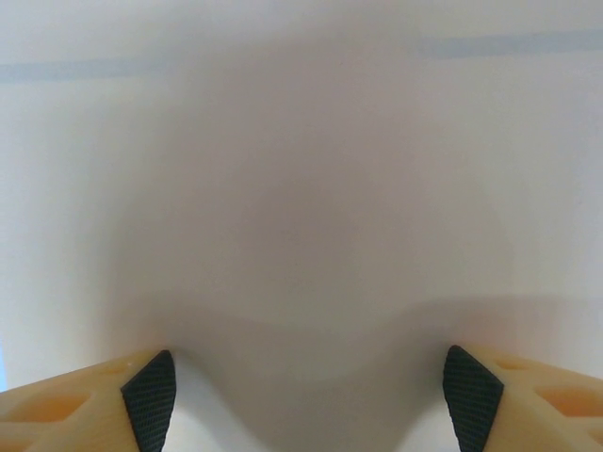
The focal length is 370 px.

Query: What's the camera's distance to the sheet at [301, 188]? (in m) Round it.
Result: 0.09
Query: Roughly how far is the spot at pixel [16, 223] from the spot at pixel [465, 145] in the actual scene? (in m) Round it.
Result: 0.11
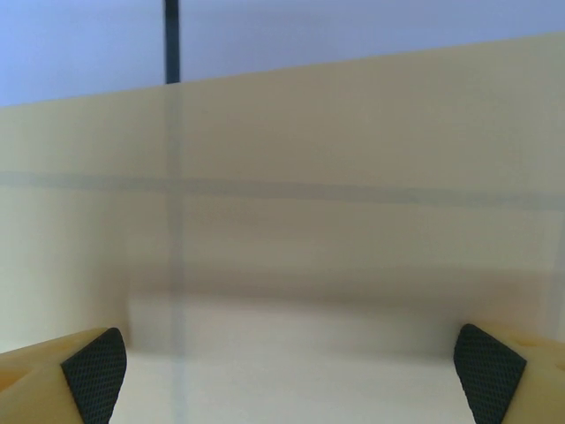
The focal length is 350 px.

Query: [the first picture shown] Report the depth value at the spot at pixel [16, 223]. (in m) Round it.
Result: 0.09
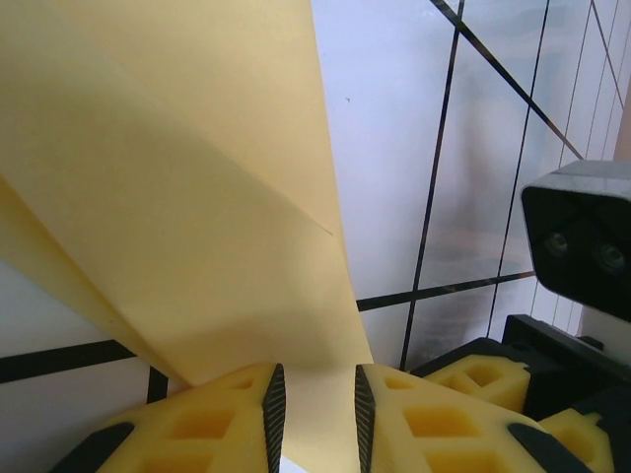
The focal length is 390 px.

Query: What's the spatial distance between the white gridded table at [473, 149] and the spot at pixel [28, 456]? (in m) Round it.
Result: 0.17
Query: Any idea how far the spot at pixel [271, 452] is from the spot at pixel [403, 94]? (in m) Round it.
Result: 0.10
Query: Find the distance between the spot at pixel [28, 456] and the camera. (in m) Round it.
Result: 0.06
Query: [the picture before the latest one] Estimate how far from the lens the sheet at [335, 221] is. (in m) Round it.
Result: 0.09
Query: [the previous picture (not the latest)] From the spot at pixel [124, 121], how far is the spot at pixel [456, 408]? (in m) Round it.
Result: 0.12
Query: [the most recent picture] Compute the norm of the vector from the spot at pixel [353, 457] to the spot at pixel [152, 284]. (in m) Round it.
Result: 0.09
